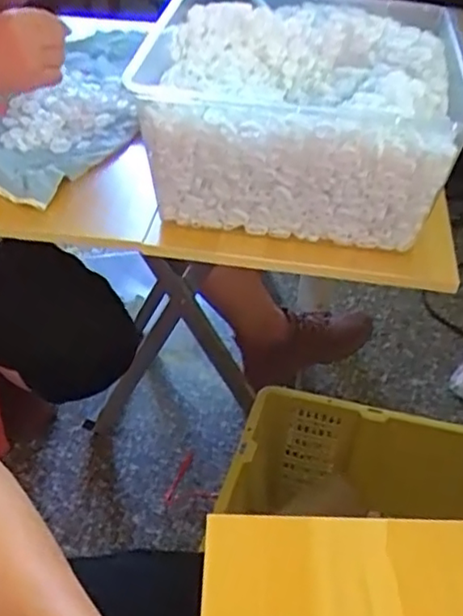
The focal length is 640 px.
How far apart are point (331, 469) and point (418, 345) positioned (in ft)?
1.535

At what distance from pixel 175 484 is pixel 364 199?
24.47 inches

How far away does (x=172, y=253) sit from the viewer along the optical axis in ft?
2.025

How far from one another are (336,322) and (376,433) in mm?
264

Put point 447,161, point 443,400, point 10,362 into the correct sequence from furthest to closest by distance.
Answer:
1. point 443,400
2. point 10,362
3. point 447,161

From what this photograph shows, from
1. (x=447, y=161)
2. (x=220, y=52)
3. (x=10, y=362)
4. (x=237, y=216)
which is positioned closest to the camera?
(x=447, y=161)

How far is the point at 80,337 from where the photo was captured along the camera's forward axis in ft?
2.681

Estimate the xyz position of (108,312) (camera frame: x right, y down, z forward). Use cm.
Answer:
(-15.8, 0.6, 82.6)

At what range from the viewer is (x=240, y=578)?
14.63 inches

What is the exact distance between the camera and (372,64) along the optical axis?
2.286ft

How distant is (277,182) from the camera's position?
57.2 cm

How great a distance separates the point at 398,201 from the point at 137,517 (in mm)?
652

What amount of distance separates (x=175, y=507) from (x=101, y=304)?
356mm

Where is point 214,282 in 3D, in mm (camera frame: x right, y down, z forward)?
(-28, -43, 1067)

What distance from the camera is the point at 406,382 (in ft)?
3.876

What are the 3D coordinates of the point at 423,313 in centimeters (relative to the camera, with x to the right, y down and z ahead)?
(38.9, 1.2, 127.9)

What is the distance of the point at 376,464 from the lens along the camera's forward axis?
0.856 m

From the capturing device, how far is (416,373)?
47.40 inches

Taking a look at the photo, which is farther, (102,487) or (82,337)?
(102,487)

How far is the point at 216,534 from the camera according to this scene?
1.272 feet

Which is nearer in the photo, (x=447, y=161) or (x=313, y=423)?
(x=447, y=161)

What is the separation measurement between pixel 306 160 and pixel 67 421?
0.719m

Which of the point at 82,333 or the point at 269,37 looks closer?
the point at 269,37
